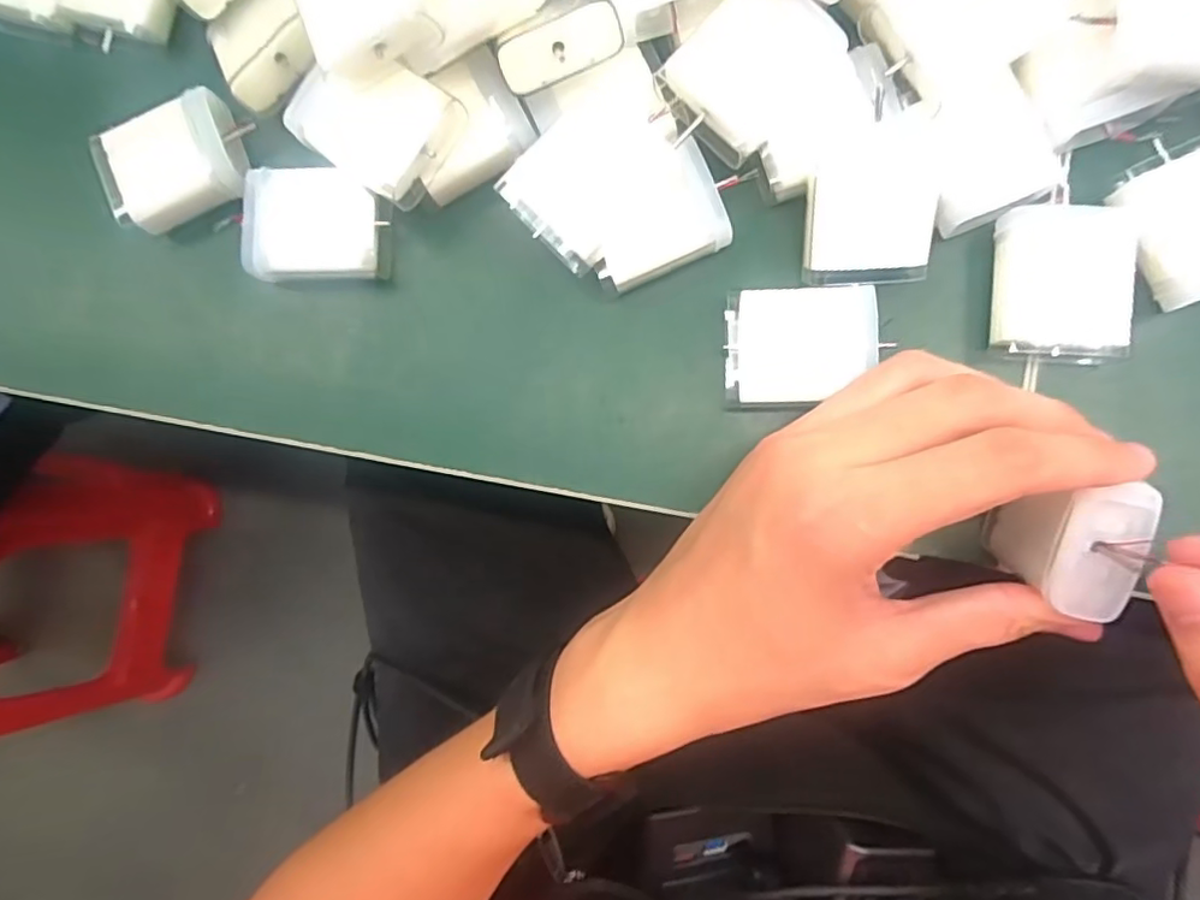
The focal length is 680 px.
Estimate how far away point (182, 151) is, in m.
0.25
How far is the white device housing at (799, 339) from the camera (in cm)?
24.4
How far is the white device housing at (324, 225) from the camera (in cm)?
26.1
